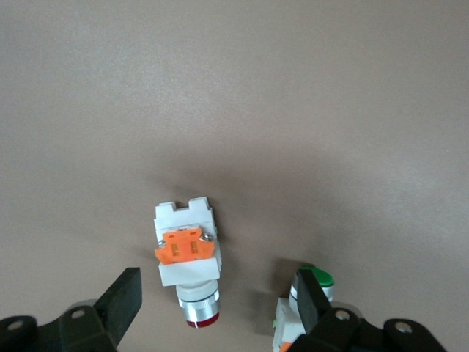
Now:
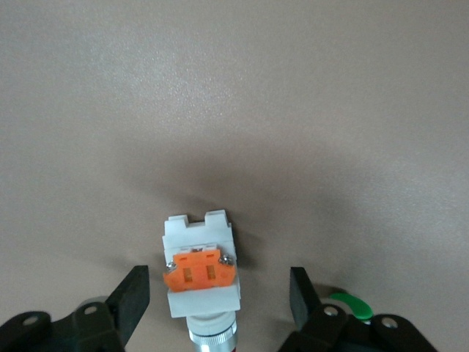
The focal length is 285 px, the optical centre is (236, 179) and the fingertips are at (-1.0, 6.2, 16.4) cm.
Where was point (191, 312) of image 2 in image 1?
[179, 281]
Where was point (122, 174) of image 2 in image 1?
[119, 168]
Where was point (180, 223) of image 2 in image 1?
[168, 208]
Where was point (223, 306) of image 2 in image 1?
[205, 276]
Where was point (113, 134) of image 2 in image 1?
[112, 135]
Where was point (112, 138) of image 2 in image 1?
[111, 139]
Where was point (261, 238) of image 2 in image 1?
[239, 221]
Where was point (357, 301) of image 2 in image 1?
[322, 272]
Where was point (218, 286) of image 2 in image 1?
[200, 259]
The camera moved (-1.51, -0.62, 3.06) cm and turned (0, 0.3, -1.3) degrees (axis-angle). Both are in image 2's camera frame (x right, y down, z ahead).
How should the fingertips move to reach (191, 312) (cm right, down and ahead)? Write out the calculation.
Match in image 1: (179, 281)
Lens distortion: small
Corrected for the turn = (179, 281) rotated by (0, -0.3, 1.3) degrees = (175, 280)
Parallax in y = 280 - 312 = -32 px
Pixels from centre = 280 - 179 = 101 px
Depth = (focal length · move down - pixels from centre · move ahead) / parallax = (285 · (-0.62) - 101 · 3.06) / (-32) = (-176.7 - 309.06) / (-32) = -485.76 / (-32) = 15.2 cm
Right of the camera = (x - centre x) · depth / focal length = (191 - 236) · 15.2 / 285 = -2.4 cm
Down from the camera = (y - centre y) · depth / focal length = (312 - 179) · 15.2 / 285 = 7.1 cm
From the fingertips = (right, down, depth) - fingertips = (-2.4, 7.1, 15.2) - (-1.0, 6.2, 16.4) = (-1.4, 0.9, -1.2) cm
Would closing now pinch that exact spot? yes
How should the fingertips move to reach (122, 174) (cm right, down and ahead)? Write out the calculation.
Match in image 1: (119, 168)
Lens distortion: small
Corrected for the turn = (119, 168) rotated by (0, -0.3, 1.3) degrees = (118, 165)
Parallax in y = 165 - 174 = -9 px, too small to triangulate
Depth ≈ 16.4 cm
Right of the camera = (x - centre x) · depth / focal length = (122 - 236) · 16.4 / 285 = -6.6 cm
Down from the camera = (y - centre y) · depth / focal length = (174 - 179) · 16.4 / 285 = -0.3 cm
From the fingertips = (right, down, depth) - fingertips = (-6.6, -0.3, 16.4) - (-1.0, 6.2, 16.4) = (-5.6, -6.5, 0.0) cm
Would closing now pinch that exact spot? no
